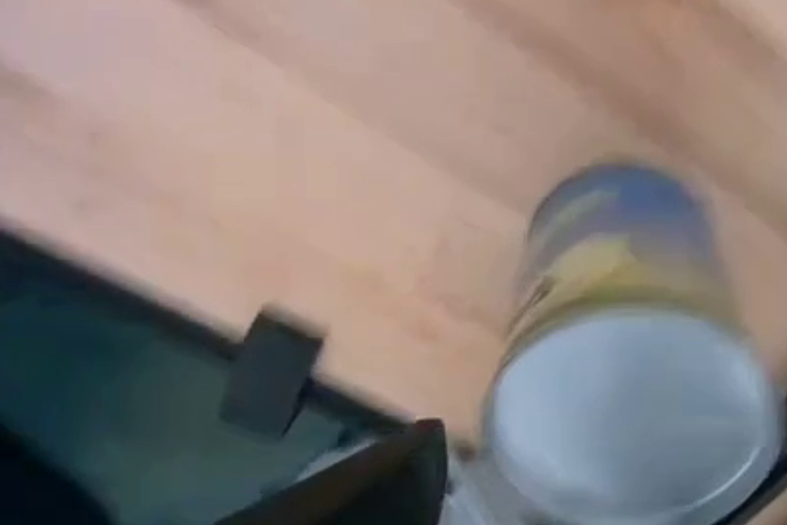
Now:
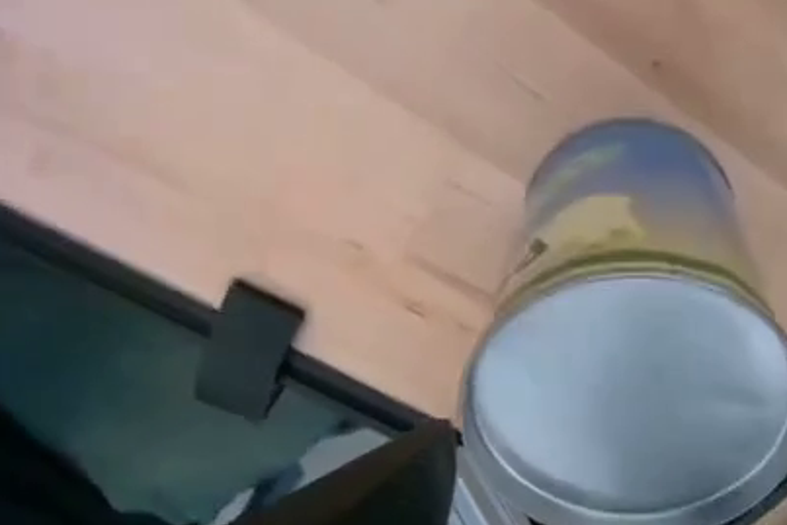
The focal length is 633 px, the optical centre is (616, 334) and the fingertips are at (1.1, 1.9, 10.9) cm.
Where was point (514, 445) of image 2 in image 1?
[527, 460]
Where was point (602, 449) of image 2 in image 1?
[602, 463]
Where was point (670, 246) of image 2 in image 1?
[663, 283]
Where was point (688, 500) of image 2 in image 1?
[678, 500]
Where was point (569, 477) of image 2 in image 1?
[574, 487]
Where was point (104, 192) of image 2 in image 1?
[140, 228]
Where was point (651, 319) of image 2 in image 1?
[645, 349]
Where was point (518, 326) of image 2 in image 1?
[531, 357]
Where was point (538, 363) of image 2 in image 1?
[548, 389]
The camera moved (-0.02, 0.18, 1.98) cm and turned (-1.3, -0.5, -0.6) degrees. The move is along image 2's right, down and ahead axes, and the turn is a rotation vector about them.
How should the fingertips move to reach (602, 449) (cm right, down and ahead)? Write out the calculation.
Same point in image 1: (602, 463)
Lens distortion: small
Without the rotation = (602, 463) rotated by (1.3, 0.5, 0.6) degrees = (606, 448)
Disparity in x = 606 − 602 = 4 px, too small to triangulate
Depth ≈ 11.7 cm
Right of the camera = (x − centre x) × depth / focal length = (602 − 616) × 11.7 / 633 = -0.3 cm
Down from the camera = (y − centre y) × depth / focal length = (449 − 334) × 11.7 / 633 = 2.1 cm
From the fingertips = (right, down, depth) − fingertips = (-0.3, 2.1, 11.7) − (1.1, 1.9, 10.9) = (-1.4, 0.2, 0.8) cm
Would the fingertips close on that exact spot? maybe
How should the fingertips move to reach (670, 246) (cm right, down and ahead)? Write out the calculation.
Same point in image 1: (663, 283)
Lens distortion: small
Without the rotation = (663, 283) rotated by (1.3, 0.5, 0.6) degrees = (669, 269)
Disparity in y = 269 − 246 = 23 px
Pixels from centre = 269 − 334 = -65 px
Depth = (focal length × move down − pixels from centre × move ahead) / disparity = (633 × 0.18 − (-65) × 1.98) / 23 = (113.94 − (-128.7)) / 23 = 242.64 / 23 = 10.5 cm
Right of the camera = (x − centre x) × depth / focal length = (670 − 616) × 10.5 / 633 = 0.9 cm
Down from the camera = (y − centre y) × depth / focal length = (246 − 334) × 10.5 / 633 = -1.5 cm
From the fingertips = (right, down, depth) − fingertips = (0.9, -1.5, 10.5) − (1.1, 1.9, 10.9) = (-0.2, -3.4, -0.4) cm
Would the fingertips close on that exact spot? no
